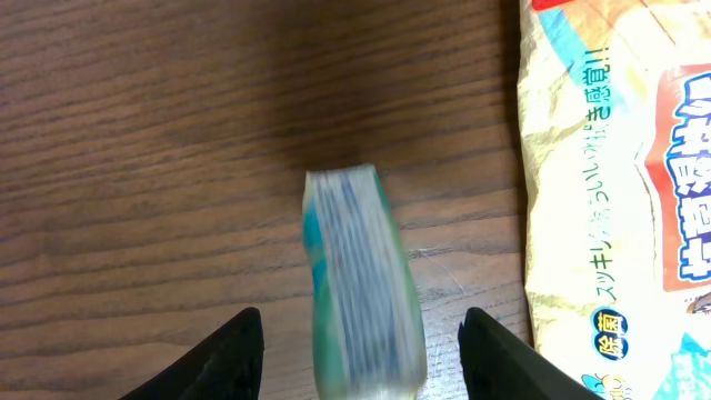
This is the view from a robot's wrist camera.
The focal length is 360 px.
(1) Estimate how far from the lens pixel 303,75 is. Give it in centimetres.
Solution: Roughly 15.6 centimetres.
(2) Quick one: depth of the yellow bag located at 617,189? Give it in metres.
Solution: Roughly 0.127 metres.
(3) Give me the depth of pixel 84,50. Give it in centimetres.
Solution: Roughly 15.6 centimetres.
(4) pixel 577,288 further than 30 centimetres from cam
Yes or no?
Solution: No.
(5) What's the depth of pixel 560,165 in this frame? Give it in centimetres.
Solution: Roughly 12.8 centimetres.
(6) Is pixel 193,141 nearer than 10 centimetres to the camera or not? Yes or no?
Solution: No.
